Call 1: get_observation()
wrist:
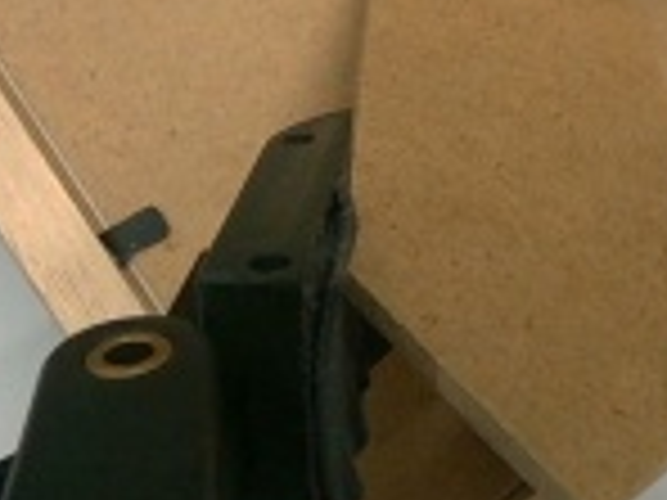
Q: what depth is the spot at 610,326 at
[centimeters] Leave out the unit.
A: 7.9
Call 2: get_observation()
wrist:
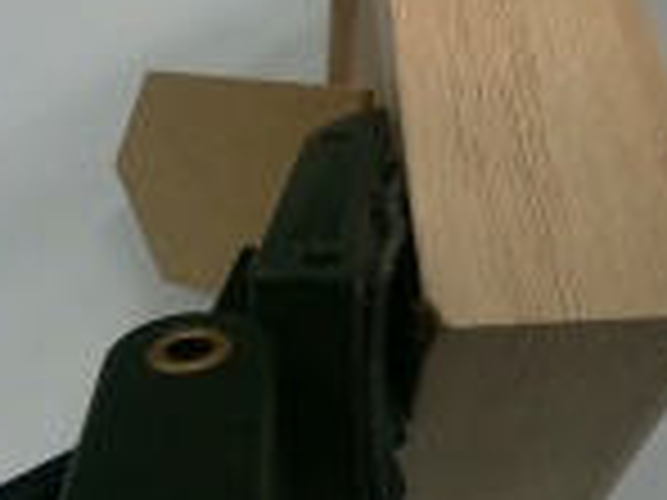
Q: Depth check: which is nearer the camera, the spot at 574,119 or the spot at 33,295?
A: spot at 574,119
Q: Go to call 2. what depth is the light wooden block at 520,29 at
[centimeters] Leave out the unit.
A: 9.4
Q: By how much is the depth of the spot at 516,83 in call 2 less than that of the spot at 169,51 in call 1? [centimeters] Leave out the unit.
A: 2.3
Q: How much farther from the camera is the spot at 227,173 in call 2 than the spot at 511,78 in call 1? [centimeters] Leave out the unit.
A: 9.4
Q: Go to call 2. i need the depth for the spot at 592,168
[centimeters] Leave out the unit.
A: 8.6
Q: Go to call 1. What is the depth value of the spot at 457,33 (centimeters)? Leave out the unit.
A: 10.2
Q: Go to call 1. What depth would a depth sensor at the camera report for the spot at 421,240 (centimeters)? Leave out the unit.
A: 8.0
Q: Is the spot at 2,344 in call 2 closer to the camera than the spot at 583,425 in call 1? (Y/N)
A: N
